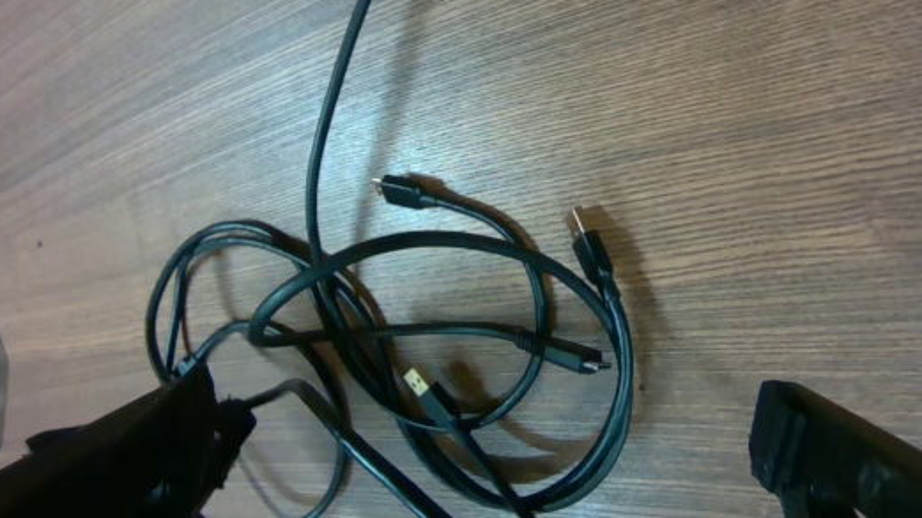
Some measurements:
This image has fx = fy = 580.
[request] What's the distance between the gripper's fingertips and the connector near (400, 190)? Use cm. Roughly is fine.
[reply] 19
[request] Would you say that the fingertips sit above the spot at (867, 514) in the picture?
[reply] yes
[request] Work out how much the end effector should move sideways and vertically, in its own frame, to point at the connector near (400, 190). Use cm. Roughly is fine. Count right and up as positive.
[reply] (-4, -4)
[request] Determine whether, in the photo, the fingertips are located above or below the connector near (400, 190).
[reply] below
